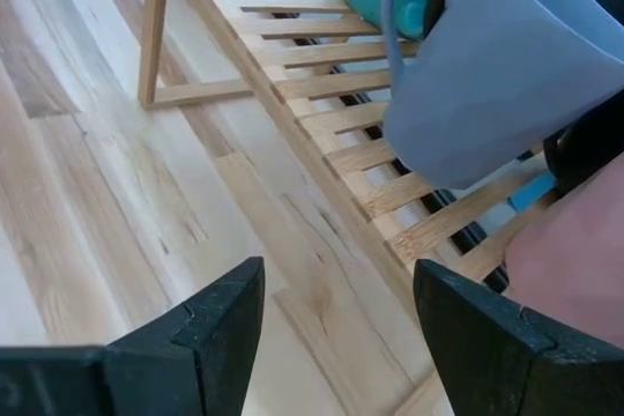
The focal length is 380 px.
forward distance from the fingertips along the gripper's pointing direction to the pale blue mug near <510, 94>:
8.0 cm
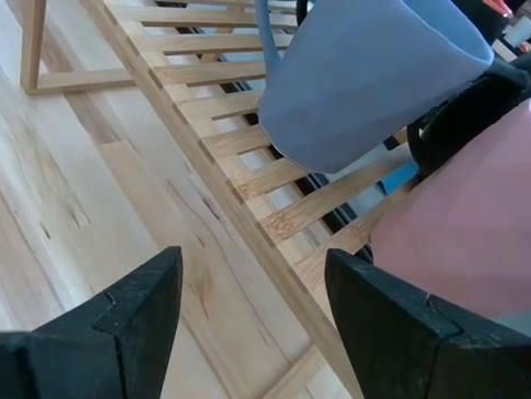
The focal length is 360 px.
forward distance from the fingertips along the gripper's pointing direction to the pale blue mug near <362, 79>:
8.7 cm
